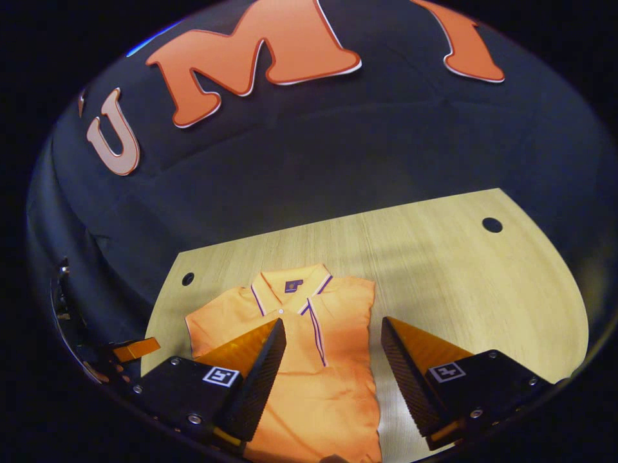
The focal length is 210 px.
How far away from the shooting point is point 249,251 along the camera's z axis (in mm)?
529

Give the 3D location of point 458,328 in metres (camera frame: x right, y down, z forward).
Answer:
(0.222, 0.166, 0.218)

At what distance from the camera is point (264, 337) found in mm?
115

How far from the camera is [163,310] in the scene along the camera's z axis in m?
0.440

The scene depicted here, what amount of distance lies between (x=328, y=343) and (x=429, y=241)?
0.293 meters

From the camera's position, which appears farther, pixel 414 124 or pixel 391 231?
pixel 391 231

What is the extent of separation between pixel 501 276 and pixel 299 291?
1.254ft

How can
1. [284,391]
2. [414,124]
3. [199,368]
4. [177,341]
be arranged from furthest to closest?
[177,341]
[414,124]
[284,391]
[199,368]

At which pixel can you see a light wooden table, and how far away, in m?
(479,289), 0.247 m

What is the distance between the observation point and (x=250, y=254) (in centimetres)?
51.5

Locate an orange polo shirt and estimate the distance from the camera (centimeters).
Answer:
(313,361), 26.1 centimeters

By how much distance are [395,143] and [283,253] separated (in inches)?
14.41

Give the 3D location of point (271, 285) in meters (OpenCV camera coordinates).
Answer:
(-0.080, 0.126, 0.413)

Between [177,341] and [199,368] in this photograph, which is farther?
[177,341]

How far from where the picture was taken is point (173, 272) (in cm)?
56.4

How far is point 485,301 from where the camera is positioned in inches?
8.91

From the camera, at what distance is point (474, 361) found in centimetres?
5.1

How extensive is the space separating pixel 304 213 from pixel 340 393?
43.5cm

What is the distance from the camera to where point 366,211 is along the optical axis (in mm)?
498
